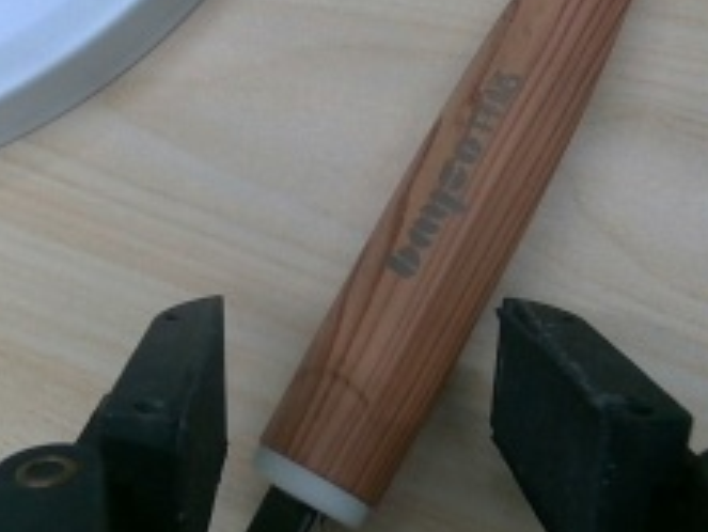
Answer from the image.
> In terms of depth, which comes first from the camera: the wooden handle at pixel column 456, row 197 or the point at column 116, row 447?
the point at column 116, row 447
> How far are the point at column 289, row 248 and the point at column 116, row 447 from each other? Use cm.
6.6 cm
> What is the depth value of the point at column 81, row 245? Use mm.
130 mm
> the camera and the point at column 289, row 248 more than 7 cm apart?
yes
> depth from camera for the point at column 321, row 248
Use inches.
5.0 in
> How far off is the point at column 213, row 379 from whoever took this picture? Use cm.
8.4 cm
